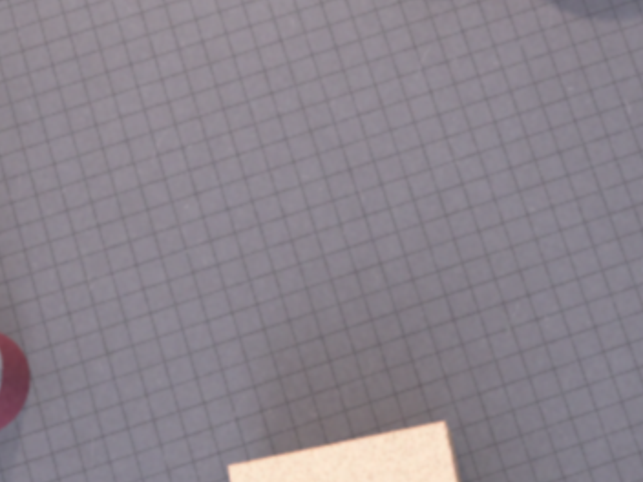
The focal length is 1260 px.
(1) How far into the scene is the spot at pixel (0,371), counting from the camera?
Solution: I'd say 67.7 cm.
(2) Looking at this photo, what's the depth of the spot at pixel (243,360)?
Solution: 70.2 cm or so.
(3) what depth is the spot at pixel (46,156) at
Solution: The camera is 74.6 cm from the spot at pixel (46,156).
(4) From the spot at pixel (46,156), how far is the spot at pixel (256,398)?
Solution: Looks like 18.6 cm.
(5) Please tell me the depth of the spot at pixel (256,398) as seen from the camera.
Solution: Around 69.6 cm.
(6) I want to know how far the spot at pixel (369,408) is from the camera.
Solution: Maybe 68.6 cm.
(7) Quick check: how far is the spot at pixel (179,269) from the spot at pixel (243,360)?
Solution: roughly 6.4 cm
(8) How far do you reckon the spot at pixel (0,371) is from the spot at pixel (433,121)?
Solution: About 26.9 cm, straight-line.
